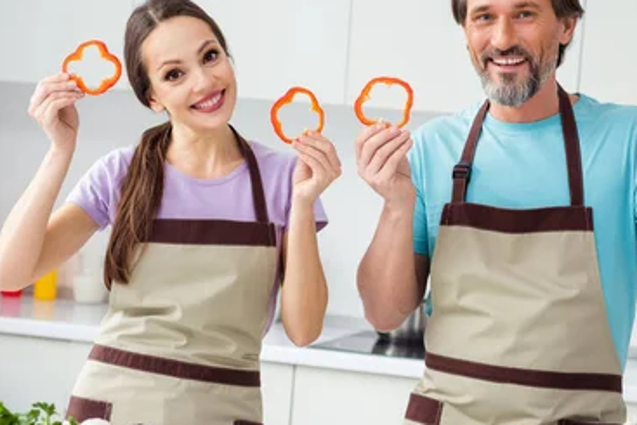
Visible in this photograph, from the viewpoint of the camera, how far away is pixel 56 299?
4.39m

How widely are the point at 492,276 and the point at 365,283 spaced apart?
0.22 metres

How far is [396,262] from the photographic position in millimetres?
2355

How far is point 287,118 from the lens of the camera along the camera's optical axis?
14.0 feet

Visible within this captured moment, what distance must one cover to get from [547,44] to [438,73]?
1.37m

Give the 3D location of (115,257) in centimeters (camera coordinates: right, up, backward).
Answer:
(-36, -8, -249)

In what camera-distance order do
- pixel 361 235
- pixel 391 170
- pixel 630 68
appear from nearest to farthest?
pixel 391 170 < pixel 630 68 < pixel 361 235

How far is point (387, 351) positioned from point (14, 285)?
1.42m

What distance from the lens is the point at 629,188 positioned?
2.37 metres

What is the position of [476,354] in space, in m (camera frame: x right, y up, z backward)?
(0.27, -0.24, -2.34)

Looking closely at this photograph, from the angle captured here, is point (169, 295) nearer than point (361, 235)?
Yes

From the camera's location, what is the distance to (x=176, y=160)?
2565 millimetres

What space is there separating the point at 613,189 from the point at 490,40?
330 mm

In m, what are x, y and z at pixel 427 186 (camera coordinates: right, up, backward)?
(0.20, 0.05, -2.48)

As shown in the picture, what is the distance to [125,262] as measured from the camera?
2488 mm

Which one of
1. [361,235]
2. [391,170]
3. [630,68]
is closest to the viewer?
[391,170]

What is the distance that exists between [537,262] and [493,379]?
21cm

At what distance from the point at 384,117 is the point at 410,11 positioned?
1.20 feet

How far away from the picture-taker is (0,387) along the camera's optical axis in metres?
3.85

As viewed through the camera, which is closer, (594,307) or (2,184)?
(594,307)

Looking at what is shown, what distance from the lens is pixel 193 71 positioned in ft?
8.10

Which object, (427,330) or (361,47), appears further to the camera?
(361,47)

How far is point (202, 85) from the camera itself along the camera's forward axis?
2.45 m
